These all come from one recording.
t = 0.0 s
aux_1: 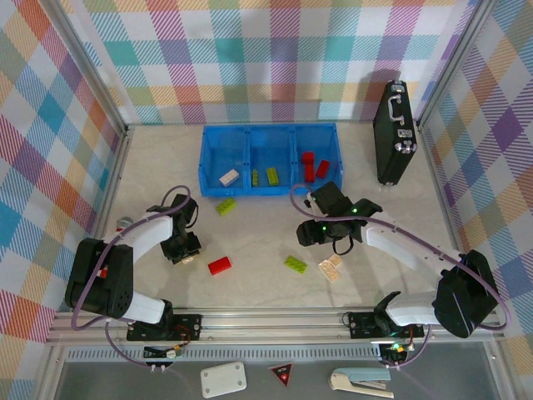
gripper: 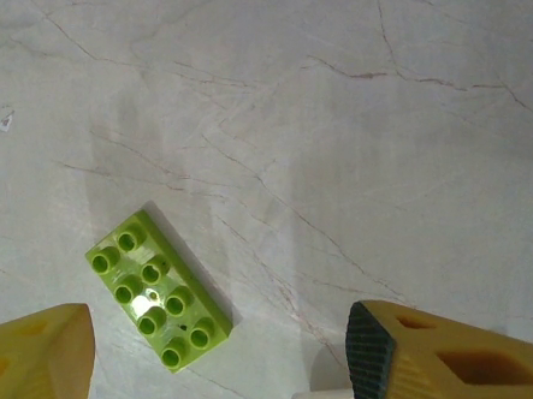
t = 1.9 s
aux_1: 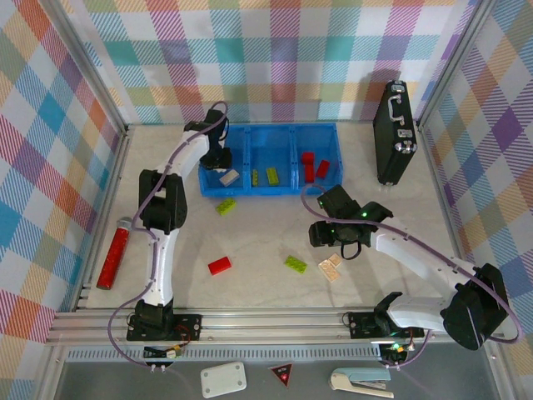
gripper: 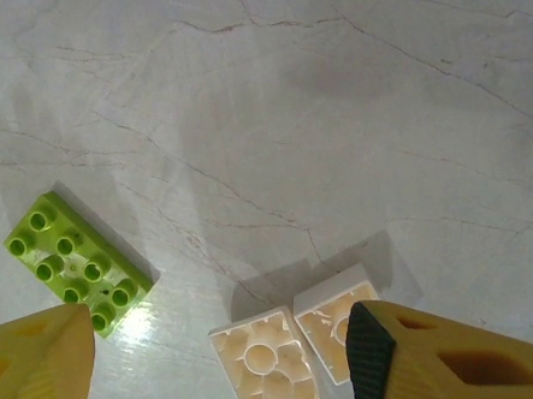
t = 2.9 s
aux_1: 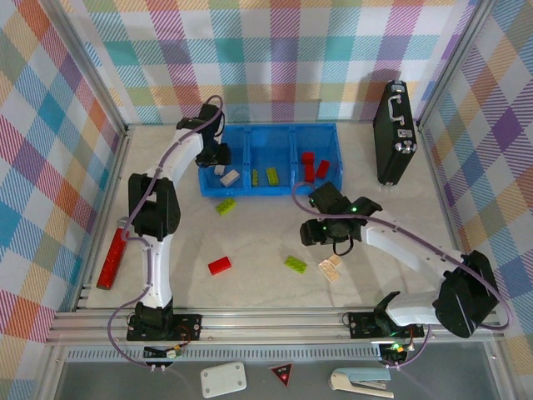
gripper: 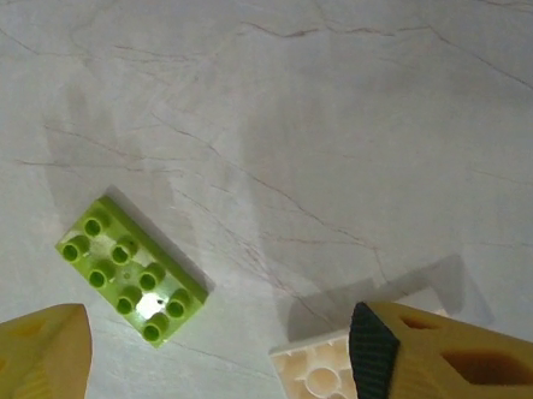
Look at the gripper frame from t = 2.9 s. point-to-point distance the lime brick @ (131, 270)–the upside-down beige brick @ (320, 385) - 87 mm
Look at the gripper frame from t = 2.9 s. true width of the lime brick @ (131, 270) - 32 mm
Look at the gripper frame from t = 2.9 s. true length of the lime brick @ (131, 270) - 61 mm
